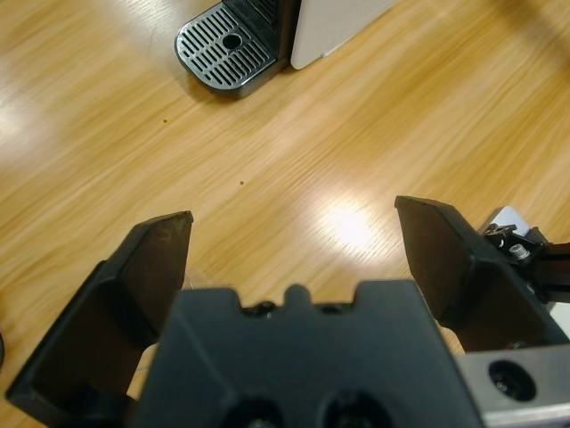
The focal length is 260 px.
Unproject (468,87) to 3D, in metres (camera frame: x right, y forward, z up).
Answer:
(0.221, 0.326, 0.178)

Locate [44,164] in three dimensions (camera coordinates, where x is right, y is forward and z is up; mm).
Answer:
(-232, 243, 62)

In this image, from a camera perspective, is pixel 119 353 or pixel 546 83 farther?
pixel 546 83

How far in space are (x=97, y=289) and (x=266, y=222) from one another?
0.663 ft

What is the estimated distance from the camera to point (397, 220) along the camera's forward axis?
0.949 feet

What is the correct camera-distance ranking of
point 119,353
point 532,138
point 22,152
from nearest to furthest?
point 119,353 < point 22,152 < point 532,138

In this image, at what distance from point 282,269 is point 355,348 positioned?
0.722 feet

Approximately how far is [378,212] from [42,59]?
37.9 centimetres

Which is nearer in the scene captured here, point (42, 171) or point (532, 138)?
point (42, 171)

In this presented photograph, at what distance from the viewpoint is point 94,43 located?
26.4 cm

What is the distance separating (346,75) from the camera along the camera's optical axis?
0.994ft

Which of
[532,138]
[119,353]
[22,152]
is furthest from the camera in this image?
[532,138]

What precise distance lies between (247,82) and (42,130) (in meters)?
0.20

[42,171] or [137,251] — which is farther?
[42,171]

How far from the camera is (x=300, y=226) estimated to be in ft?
0.90

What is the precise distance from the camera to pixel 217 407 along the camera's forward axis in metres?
0.04

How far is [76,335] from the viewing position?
0.204 feet

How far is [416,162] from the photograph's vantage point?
302mm

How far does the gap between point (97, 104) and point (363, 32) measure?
0.30 meters

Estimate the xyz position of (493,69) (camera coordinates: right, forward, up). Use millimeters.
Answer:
(262, 336, 209)

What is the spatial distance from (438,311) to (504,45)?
0.45 metres

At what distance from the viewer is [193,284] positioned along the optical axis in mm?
251

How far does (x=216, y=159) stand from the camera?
0.881 feet
